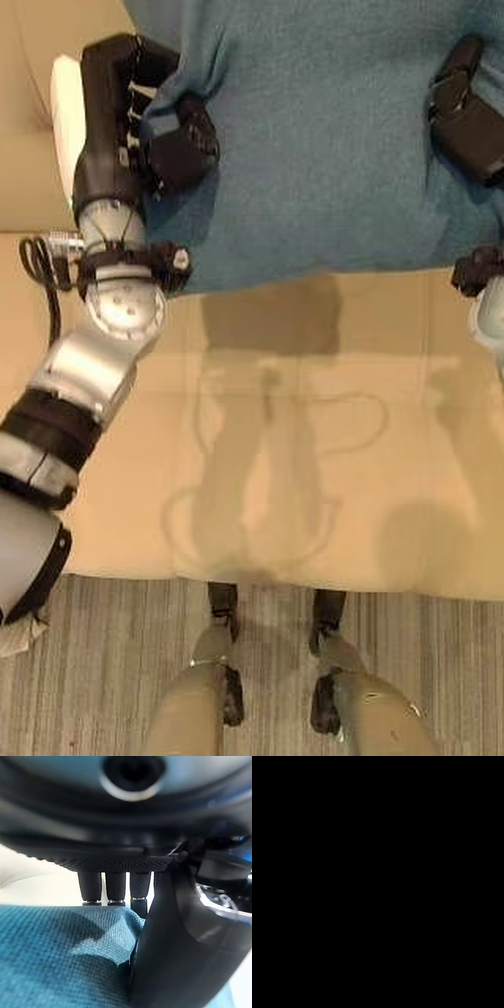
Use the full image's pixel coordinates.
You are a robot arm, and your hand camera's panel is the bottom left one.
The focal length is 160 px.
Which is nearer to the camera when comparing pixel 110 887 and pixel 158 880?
pixel 158 880

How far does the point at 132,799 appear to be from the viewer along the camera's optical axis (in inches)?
1.96

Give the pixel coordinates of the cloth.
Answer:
(49,961)

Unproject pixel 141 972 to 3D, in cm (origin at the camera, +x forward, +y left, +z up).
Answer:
(8.4, -0.9, -4.9)

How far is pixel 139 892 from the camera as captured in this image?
134mm

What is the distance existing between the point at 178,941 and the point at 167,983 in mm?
26

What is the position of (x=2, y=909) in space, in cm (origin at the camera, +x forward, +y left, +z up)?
(8.0, 6.1, -1.4)

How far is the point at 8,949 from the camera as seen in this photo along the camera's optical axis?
6.6cm

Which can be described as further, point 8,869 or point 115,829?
point 8,869

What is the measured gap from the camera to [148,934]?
0.08m

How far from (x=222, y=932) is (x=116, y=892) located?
0.296 feet

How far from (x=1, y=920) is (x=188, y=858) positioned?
0.09 meters

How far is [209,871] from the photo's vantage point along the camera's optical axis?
0.218 ft

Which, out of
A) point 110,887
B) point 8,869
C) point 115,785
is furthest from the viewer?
point 8,869

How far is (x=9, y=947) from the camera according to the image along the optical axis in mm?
66

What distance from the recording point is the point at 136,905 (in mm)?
141

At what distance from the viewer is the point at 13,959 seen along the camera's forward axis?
0.06 meters

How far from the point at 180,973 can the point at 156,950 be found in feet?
0.05
